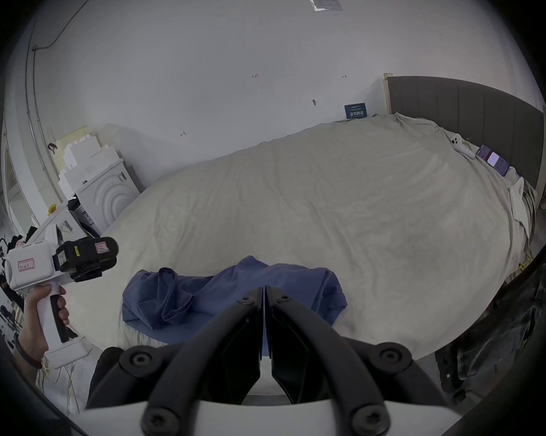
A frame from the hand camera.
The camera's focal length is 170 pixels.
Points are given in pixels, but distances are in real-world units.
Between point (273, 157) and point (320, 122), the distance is 26.8 inches.
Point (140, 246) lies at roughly 18.7 inches from the camera.
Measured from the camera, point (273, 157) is 29.3 inches away.
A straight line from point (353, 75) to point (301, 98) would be 17.8 inches long.
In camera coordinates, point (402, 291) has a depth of 7.8 inches.
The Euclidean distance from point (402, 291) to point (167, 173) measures 63.3 inches.
